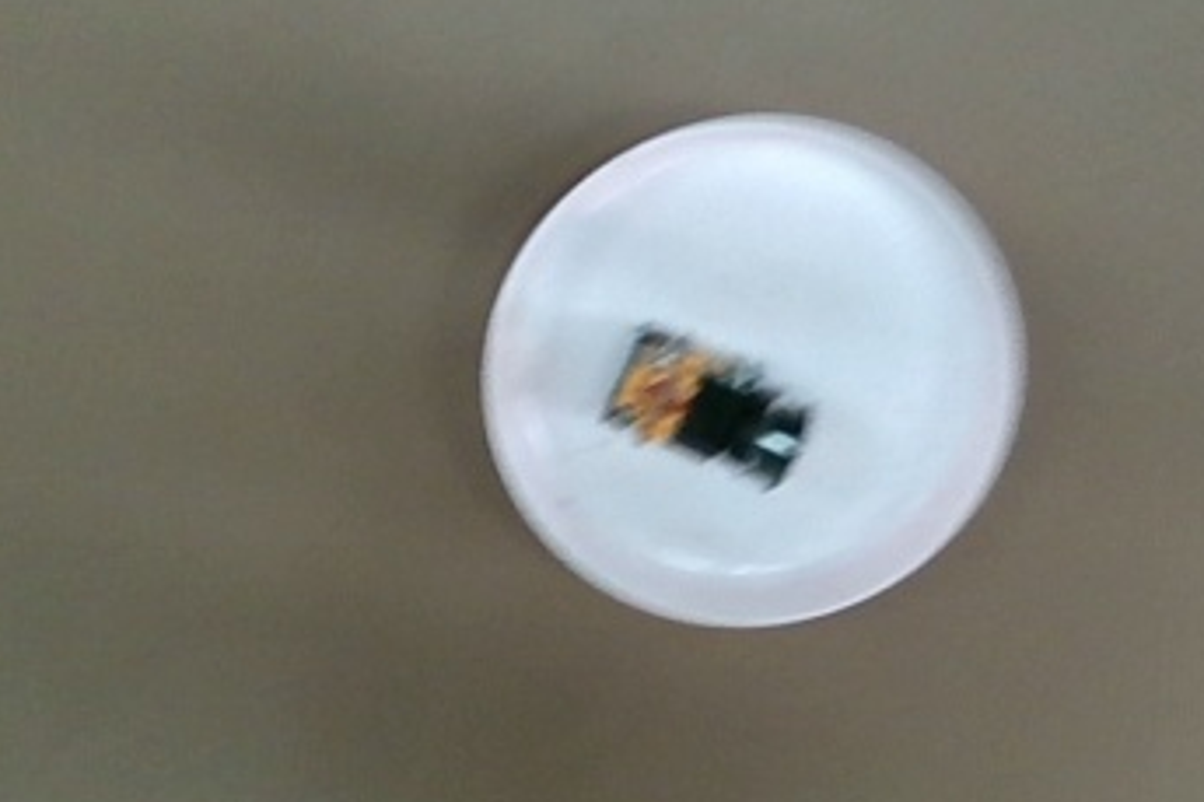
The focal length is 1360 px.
Give me the width of the plate seen at [796, 246], please.
[A] 0.294 metres [B] 0.189 metres
Answer:
[B] 0.189 metres
the depth at the plate seen at [796, 246]?
[A] 0.734 metres [B] 0.300 metres [C] 0.469 metres
Answer:
[C] 0.469 metres
